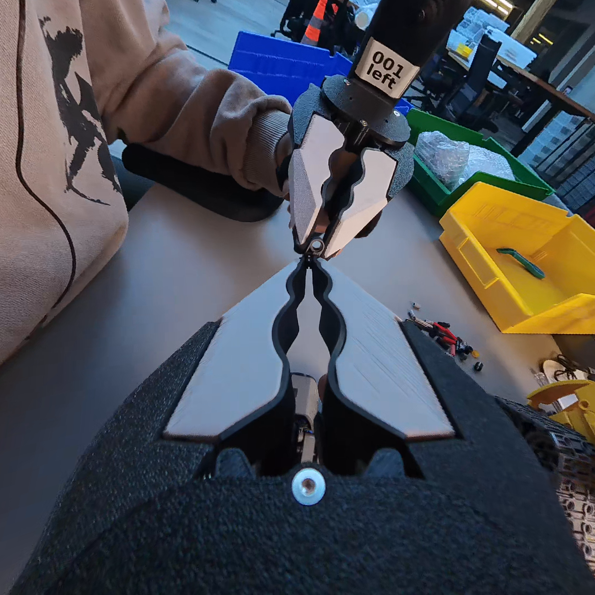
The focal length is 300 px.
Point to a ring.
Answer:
(316,245)

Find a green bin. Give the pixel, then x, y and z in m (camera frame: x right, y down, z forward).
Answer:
(458, 174), at (0.287, -0.220, 0.514)

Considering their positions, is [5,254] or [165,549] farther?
[5,254]

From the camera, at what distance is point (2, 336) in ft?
0.511

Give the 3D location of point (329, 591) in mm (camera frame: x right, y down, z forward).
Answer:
(5, 40, 41)

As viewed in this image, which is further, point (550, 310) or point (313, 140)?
point (550, 310)

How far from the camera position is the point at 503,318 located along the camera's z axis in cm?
38.3

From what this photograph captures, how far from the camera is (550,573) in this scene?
1.63 inches

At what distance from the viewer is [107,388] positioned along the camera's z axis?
0.656 ft

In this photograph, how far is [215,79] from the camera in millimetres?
292

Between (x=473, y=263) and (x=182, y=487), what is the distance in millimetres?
462

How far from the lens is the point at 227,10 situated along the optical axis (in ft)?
11.897

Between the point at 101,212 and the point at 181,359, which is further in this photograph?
the point at 101,212

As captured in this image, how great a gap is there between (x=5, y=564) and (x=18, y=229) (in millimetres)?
154

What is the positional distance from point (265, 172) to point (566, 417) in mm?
342

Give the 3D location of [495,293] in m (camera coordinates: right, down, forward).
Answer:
(0.265, -0.006, 0.386)

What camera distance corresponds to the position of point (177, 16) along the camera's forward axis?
112.79 inches

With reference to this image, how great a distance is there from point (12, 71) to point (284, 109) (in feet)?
0.693

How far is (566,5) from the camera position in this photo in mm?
4511
